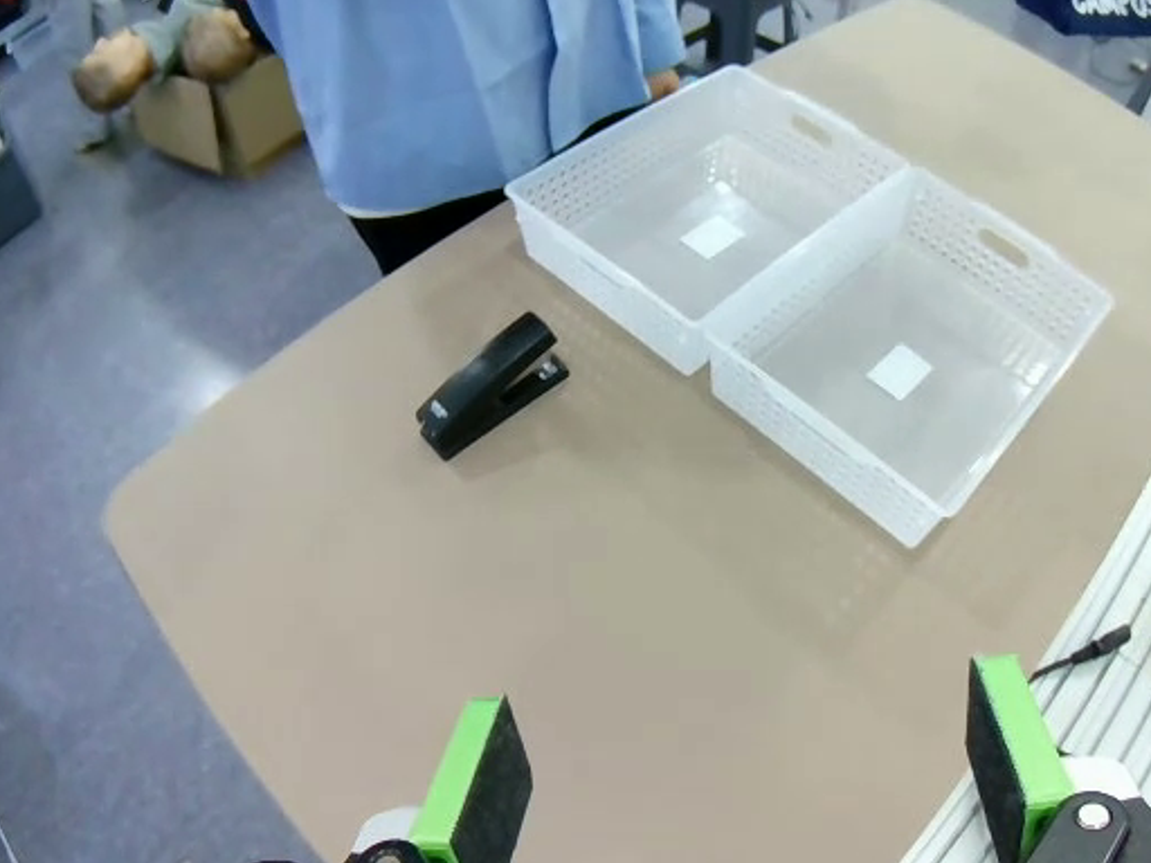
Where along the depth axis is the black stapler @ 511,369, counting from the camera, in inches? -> 22.3 inches
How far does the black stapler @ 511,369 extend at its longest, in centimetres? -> 11.5 centimetres
